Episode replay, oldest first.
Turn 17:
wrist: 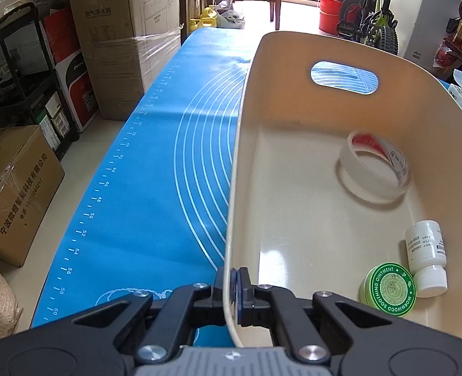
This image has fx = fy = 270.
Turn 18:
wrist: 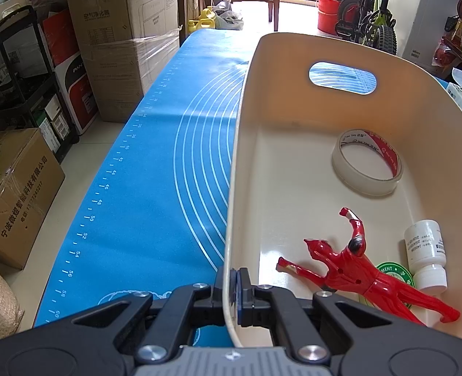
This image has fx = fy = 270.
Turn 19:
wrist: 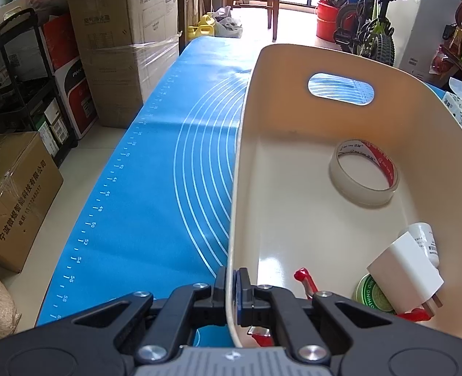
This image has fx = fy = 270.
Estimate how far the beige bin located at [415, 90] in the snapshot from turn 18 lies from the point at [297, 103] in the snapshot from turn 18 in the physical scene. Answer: I get 14cm.
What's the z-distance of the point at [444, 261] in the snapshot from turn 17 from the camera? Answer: About 17cm.
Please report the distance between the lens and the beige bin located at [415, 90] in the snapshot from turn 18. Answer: It's about 24cm away.
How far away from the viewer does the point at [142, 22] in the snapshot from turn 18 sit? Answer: It's roughly 75cm from the lens.
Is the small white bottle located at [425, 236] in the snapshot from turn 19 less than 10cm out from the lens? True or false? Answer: false
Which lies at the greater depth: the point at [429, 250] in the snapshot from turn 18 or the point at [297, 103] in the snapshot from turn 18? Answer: The point at [297, 103] in the snapshot from turn 18.
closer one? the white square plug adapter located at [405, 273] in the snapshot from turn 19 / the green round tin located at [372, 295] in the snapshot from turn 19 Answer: It looks like the white square plug adapter is nearer.
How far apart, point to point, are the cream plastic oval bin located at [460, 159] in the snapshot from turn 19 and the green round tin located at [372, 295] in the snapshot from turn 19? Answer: It's about 15cm.
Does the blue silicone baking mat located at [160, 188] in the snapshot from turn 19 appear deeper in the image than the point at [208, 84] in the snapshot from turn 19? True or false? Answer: false
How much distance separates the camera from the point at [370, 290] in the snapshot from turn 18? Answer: Depth: 16cm.
